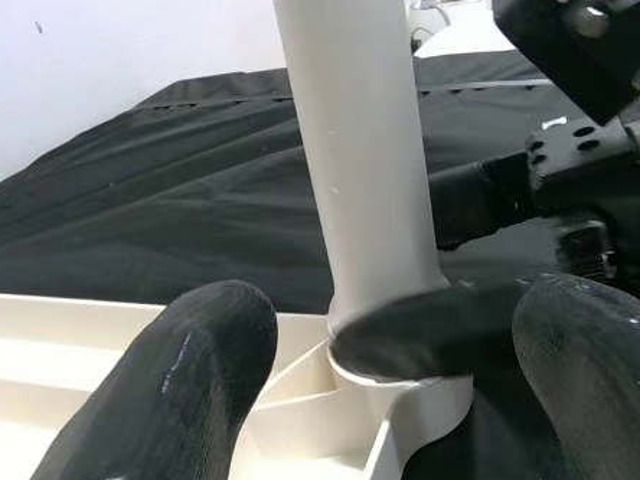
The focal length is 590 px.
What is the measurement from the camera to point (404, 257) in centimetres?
18.1

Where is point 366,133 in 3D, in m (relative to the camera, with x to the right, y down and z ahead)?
(0.013, -0.030, 0.168)

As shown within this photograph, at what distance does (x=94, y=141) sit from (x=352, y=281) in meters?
0.53

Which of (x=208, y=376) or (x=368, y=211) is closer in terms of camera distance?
(x=208, y=376)

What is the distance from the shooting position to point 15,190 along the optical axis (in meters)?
0.54

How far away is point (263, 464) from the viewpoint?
20.5 cm

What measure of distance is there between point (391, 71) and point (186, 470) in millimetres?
130

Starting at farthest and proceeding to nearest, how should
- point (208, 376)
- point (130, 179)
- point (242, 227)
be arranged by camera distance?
point (130, 179) > point (242, 227) > point (208, 376)

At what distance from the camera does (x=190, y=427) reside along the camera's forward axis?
64 mm

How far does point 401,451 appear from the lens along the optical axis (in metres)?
0.19

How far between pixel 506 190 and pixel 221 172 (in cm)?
31.9

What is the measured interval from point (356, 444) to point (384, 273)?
0.205 ft

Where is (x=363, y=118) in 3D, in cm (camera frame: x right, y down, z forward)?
(1.2, -3.4, 16.7)

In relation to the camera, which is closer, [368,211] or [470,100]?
[368,211]

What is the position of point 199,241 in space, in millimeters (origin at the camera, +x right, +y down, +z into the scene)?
(-76, 1, 379)

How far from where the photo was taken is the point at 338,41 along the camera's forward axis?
15.9 centimetres

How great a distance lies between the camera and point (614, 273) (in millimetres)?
155

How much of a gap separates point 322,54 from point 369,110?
0.02 meters

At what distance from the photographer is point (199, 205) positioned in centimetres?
42.9

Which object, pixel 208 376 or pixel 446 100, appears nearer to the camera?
pixel 208 376

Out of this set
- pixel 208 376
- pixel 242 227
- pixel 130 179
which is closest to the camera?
pixel 208 376

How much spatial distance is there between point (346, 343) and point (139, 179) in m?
0.37

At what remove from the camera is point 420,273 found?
0.18m
